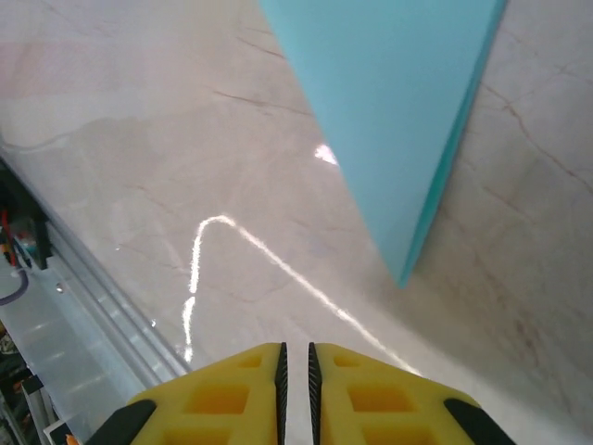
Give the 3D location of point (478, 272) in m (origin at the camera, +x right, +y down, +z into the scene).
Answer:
(0.043, 0.011, 0.083)

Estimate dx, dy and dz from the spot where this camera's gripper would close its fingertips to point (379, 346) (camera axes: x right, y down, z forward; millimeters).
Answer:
(25, 2, 17)

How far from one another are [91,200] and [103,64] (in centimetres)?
9.4

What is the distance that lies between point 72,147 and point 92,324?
0.569 feet

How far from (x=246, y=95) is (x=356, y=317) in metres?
0.076

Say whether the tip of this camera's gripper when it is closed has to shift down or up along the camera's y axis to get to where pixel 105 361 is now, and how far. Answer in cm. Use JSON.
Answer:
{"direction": "down", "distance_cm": 9.1}

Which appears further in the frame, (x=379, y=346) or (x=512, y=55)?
(x=379, y=346)

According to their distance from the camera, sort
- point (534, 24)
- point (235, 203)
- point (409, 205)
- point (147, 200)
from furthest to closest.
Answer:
point (147, 200)
point (235, 203)
point (409, 205)
point (534, 24)

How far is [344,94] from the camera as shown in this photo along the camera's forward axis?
0.297 feet

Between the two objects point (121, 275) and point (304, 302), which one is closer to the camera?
point (304, 302)

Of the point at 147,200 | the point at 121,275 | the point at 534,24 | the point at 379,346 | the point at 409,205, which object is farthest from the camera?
the point at 121,275

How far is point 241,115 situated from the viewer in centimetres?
11.6

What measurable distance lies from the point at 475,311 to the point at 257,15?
9.6cm

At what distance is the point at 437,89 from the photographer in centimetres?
7.6

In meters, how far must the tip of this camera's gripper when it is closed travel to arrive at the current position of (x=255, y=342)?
0.066

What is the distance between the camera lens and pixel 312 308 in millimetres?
124

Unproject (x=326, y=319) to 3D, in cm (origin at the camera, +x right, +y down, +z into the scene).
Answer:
(1.1, 3.2, 12.1)

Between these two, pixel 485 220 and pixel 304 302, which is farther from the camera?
pixel 304 302

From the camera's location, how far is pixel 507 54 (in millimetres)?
66

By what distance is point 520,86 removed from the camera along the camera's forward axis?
67 mm

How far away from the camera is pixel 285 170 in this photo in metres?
0.111

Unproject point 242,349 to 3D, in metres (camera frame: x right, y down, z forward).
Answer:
(-0.022, 0.057, 0.164)

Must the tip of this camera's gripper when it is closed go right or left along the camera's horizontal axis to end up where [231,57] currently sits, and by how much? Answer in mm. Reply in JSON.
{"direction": "left", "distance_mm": 20}

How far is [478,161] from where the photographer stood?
75 mm

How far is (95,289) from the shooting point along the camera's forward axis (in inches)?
10.99

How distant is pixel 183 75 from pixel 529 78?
0.349 feet

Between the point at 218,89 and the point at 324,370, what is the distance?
0.092m
